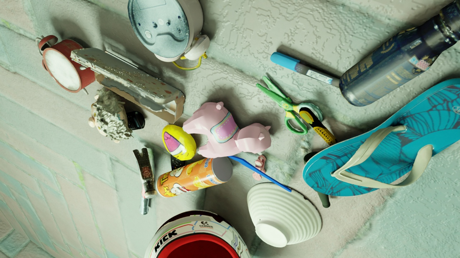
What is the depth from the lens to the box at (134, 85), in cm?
66.2
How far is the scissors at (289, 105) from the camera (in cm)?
54.3
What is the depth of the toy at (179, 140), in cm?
74.0
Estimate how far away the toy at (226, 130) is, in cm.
62.1
